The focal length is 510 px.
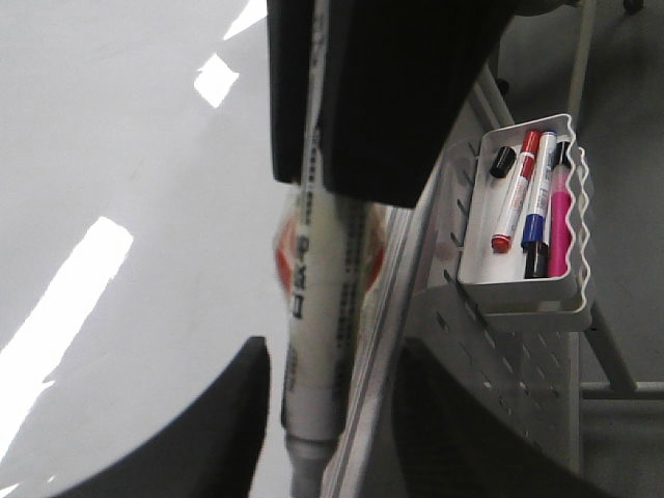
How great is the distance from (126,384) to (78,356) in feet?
0.072

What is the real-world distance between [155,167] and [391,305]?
13.6 centimetres

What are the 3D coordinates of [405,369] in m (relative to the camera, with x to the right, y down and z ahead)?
(0.015, 0.029, 0.104)

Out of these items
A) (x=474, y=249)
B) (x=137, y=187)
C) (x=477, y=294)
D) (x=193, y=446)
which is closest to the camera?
(x=193, y=446)

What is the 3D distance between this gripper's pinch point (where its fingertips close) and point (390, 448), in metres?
0.108

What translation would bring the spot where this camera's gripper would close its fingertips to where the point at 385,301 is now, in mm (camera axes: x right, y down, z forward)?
(25, 1, 122)

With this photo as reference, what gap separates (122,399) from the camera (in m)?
0.193

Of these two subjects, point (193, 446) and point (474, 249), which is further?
point (474, 249)

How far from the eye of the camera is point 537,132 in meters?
0.520

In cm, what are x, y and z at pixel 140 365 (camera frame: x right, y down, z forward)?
(-7.5, 5.4, 20.1)

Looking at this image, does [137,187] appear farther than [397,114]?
Yes

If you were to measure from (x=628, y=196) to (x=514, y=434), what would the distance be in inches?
60.91

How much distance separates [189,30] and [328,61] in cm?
27.1

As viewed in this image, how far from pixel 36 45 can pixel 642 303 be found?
1294 millimetres

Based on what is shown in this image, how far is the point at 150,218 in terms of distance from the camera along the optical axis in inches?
9.49

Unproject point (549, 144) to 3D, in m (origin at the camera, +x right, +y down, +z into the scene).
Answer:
(0.209, -0.081, 0.497)

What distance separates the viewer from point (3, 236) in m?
0.222

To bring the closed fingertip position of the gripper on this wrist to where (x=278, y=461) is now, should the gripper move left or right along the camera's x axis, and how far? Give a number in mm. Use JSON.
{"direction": "left", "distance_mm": 20}

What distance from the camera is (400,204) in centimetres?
10.3

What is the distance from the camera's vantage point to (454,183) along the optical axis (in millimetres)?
474

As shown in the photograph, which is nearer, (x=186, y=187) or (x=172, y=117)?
(x=186, y=187)

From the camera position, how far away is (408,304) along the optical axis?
0.240 m

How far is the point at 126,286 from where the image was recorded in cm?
21.9

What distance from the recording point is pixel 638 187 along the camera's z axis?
1.414 meters

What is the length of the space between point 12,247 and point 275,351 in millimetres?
120

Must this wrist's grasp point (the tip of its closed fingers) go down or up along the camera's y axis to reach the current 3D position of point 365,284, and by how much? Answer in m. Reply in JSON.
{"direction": "up", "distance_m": 0.021}

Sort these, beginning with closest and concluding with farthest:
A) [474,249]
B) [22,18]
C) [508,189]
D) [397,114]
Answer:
[397,114] < [22,18] < [474,249] < [508,189]
